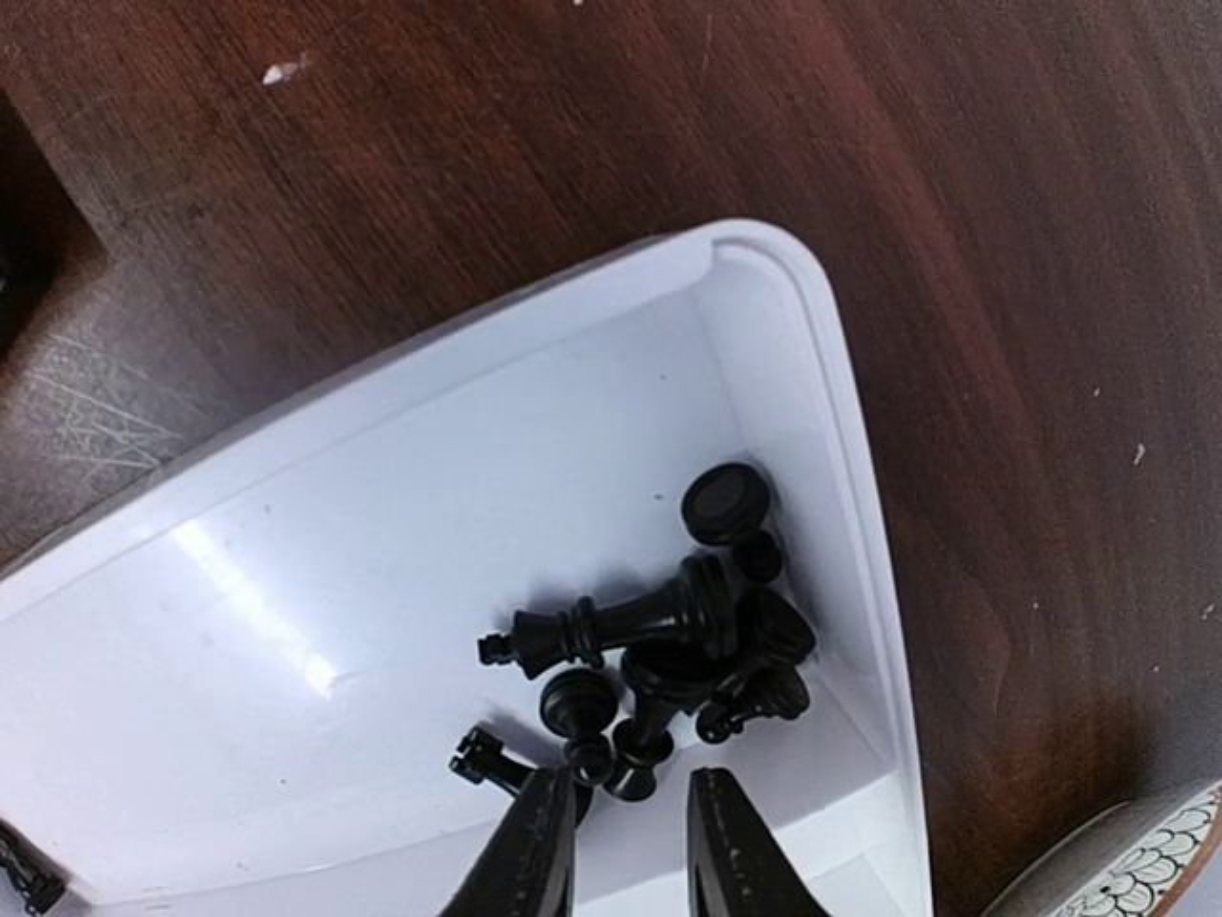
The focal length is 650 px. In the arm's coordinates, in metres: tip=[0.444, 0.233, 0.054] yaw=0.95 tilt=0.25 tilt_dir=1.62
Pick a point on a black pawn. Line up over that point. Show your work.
Black pawn: pixel (579, 705)
Where the gripper would land: (600, 699)
Error right in the picture ≈ -0.004 m
Error up in the picture ≈ -0.002 m
Picture right, in the arm's axes = (cos(yaw), sin(yaw)) = (cos(0.95), sin(0.95)) = (0.582, 0.813)
Picture up, in the arm's axes = (-sin(yaw), cos(yaw)) = (-0.813, 0.582)
Move = error right · picture right + error up · picture up = -0.004 · (0.582, 0.813) + (-0.002) · (-0.813, 0.582) = (-0.001, -0.004) m
Target = tip + move = (0.444, 0.233) + (-0.001, -0.004) = (0.443, 0.229) m
Distance to move = √((-0.001)² + (-0.004)²) = 0.004 m
Lined up already (within 0.02 m)? 0.004 < 0.02, so yes
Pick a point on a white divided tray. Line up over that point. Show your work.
White divided tray: pixel (243, 682)
Where the gripper would land: (600, 699)
Error right in the picture ≈ -0.073 m
Error up in the picture ≈ 0.003 m
Picture right, in the arm's axes = (cos(yaw), sin(yaw)) = (cos(0.95), sin(0.95)) = (0.582, 0.813)
Picture up, in the arm's axes = (-sin(yaw), cos(yaw)) = (-0.813, 0.582)
Move = error right · picture right + error up · picture up = -0.073 · (0.582, 0.813) + 0.003 · (-0.813, 0.582) = (-0.045, -0.058) m
Target = tip + move = (0.444, 0.233) + (-0.045, -0.058) = (0.399, 0.175) m
Distance to move = √((-0.045)² + (-0.058)²) = 0.073 m
Lined up already (within 0.02 m)? 0.073 ≥ 0.02, so no
